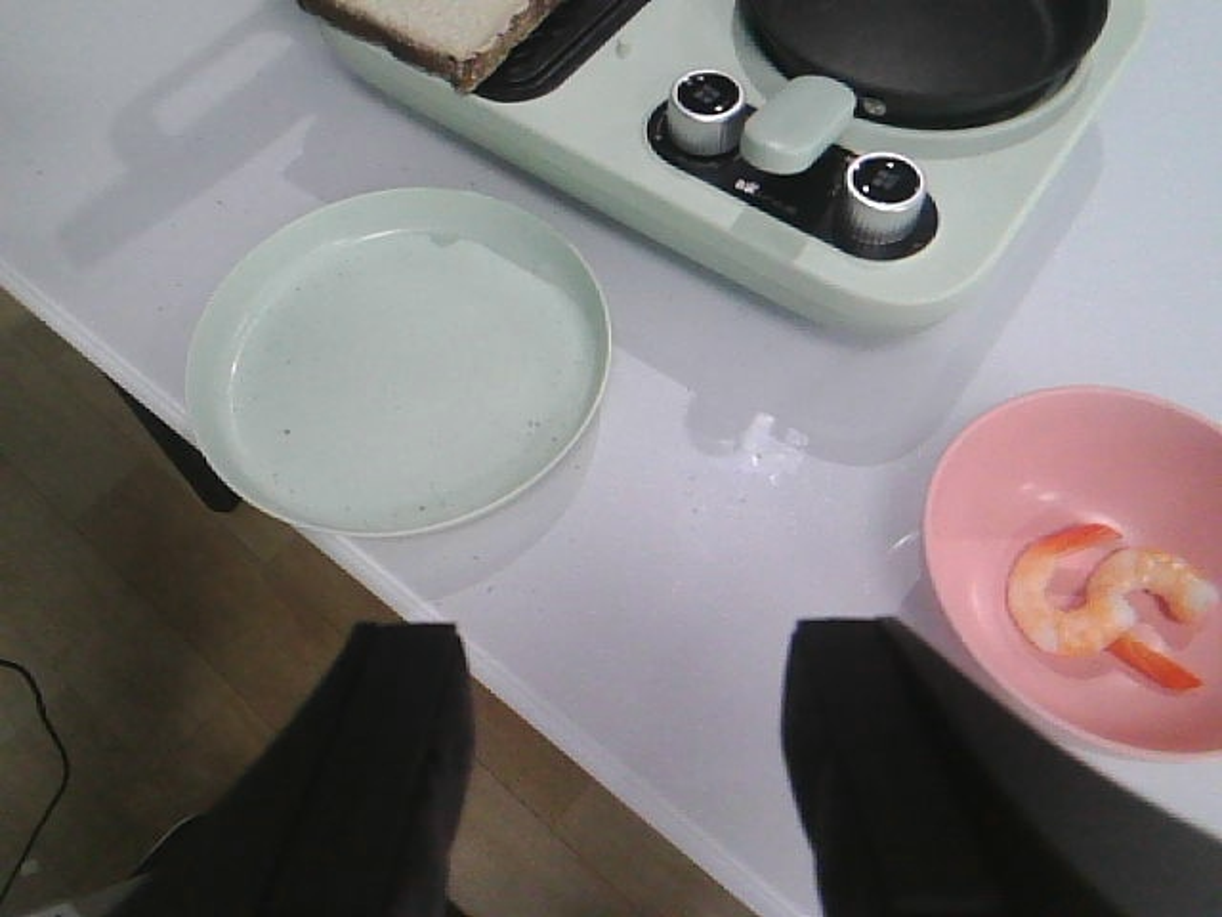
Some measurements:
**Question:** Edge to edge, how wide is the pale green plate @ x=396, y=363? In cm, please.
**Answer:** 18.3

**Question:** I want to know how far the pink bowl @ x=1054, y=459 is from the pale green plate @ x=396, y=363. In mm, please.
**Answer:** 279

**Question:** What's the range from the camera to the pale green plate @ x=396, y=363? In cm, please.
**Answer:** 42.9

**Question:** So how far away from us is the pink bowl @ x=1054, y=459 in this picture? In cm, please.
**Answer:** 36.2

